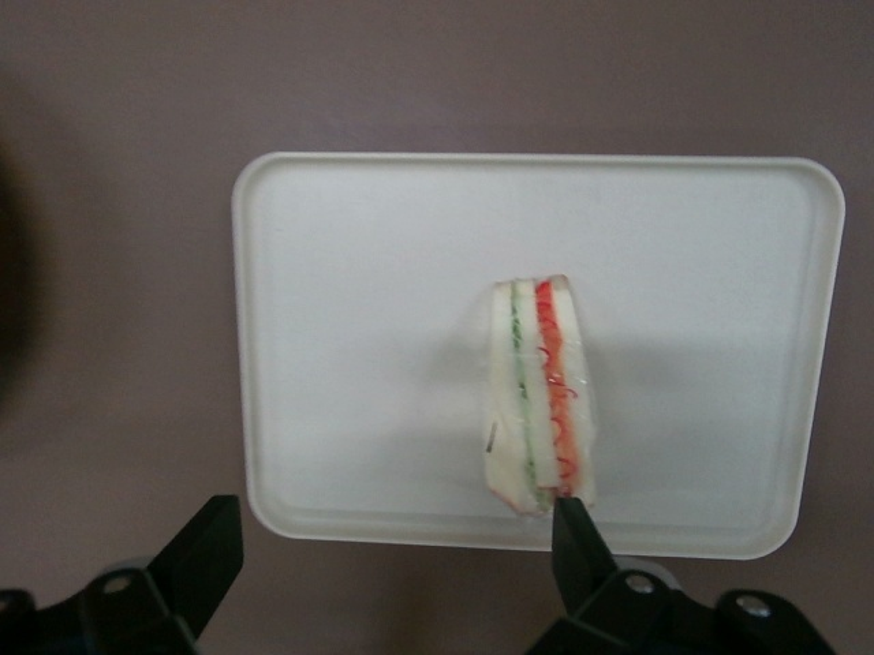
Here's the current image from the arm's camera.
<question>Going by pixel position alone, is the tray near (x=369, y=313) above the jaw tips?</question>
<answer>Yes</answer>
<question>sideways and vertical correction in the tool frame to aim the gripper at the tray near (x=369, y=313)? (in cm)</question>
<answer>3.4 left, 3.4 up</answer>
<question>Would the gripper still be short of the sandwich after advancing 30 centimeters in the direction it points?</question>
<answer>No</answer>
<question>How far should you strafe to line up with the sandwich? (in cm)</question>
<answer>7.3 right</answer>
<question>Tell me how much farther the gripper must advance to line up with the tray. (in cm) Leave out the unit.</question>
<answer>20.0</answer>
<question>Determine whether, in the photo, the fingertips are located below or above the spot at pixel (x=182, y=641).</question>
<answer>Above</answer>
